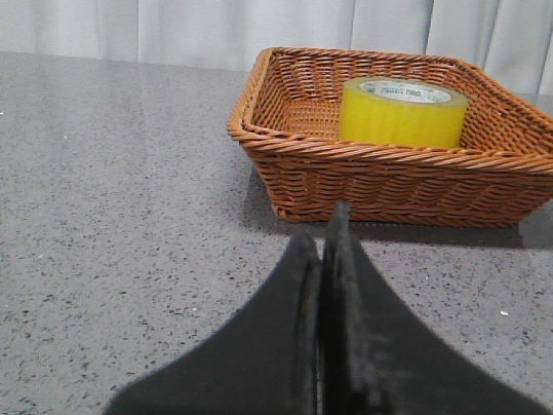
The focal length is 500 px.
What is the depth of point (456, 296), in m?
0.280
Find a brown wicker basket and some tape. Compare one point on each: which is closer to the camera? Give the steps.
Brown wicker basket: pixel (518, 157), depth ≈ 29.9 cm
Tape: pixel (384, 111), depth ≈ 40.7 cm
Compare the depths: 29.9 < 40.7
Closer to the camera: brown wicker basket
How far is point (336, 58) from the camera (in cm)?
59.8
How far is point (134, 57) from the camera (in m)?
0.764
